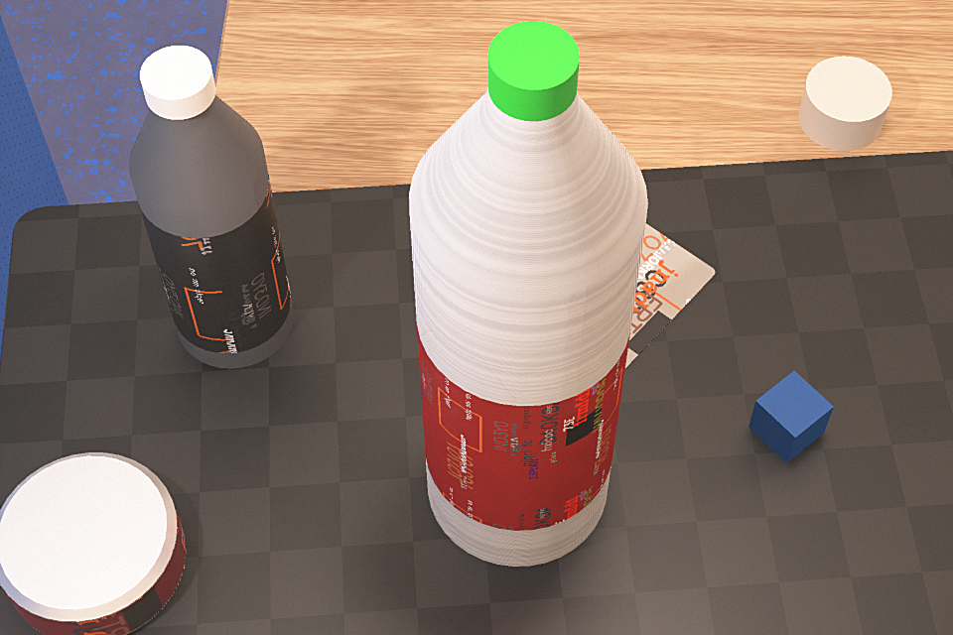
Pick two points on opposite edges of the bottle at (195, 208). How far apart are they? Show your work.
Actual size ≈ 5.9 cm
Edge pixels: (143, 219), (271, 193)
Size in the image = √((271 − 143)² + (219 − 193)²) = 131 px
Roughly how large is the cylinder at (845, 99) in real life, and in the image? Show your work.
Actual size ≈ 5.4 cm
Edge pixels: (830, 149), (858, 58)
Size in the image = √((858 − 830)² + (149 − 58)²) = 95 px
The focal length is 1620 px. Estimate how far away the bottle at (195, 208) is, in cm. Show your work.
Depth = focal length × actual size ÷ size in the image = 1620 × 5.9 ÷ 131 = 73.0 cm
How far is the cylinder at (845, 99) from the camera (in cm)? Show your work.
Depth = focal length × actual size ÷ size in the image = 1620 × 5.4 ÷ 95 = 92.1 cm
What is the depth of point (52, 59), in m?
2.105
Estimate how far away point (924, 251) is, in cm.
86.7
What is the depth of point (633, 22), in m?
0.958
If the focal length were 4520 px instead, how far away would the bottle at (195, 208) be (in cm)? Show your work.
Depth = focal length × actual size ÷ size in the image = 4520 × 5.9 ÷ 131 = 203.6 cm
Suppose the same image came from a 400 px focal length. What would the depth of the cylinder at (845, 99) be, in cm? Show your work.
Depth = focal length × actual size ÷ size in the image = 400 × 5.4 ÷ 95 = 22.7 cm
